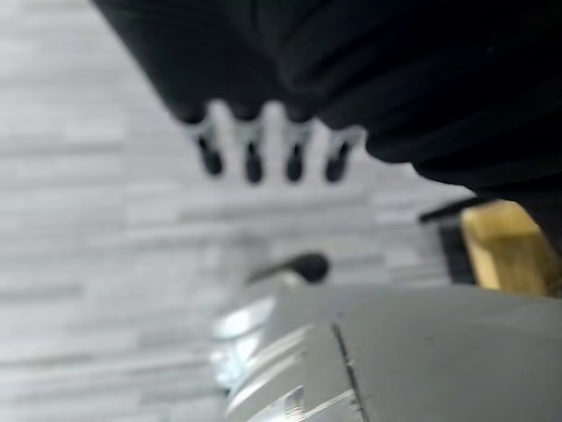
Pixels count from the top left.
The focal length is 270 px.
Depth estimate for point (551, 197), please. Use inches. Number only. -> 4.2
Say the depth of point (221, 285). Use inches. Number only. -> 20.9
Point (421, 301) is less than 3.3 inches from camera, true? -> No
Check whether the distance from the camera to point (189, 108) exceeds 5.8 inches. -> No
